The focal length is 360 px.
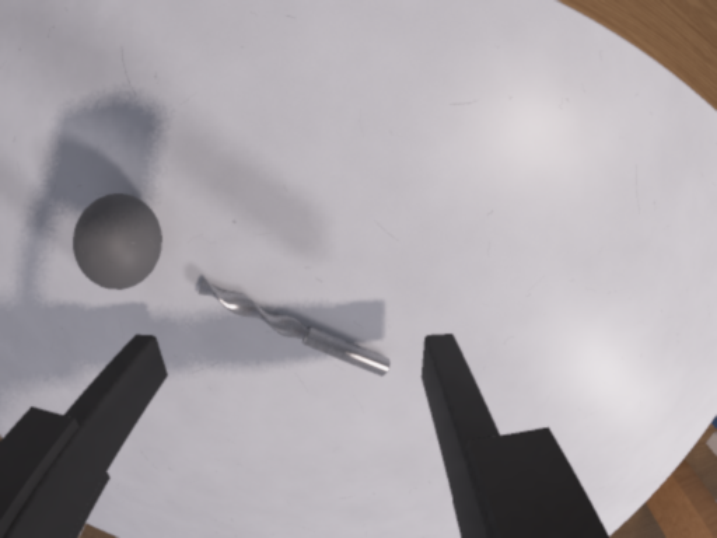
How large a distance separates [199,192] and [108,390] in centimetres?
8.7

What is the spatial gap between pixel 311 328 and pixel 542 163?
126 mm

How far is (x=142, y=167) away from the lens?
134 mm

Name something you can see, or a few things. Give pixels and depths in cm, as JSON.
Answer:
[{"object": "ball", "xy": [116, 241], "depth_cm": 11.0}]

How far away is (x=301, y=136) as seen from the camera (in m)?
0.13

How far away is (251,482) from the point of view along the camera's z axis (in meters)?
0.21

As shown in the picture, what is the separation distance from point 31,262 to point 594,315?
1.052ft

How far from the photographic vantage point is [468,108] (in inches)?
5.10

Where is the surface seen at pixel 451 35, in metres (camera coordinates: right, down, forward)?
(0.037, -0.092, 0.118)

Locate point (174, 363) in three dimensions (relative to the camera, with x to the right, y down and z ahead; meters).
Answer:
(-0.099, 0.051, 0.172)

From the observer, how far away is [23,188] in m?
0.13

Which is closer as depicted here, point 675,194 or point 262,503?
point 675,194

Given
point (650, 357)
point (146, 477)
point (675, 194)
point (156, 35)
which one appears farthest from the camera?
point (146, 477)

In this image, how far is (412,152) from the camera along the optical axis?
0.14 meters

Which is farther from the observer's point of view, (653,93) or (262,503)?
(262,503)

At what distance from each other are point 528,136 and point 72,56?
0.21 meters

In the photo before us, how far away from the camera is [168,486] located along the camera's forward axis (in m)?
0.22

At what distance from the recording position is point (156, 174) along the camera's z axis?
13.6 cm
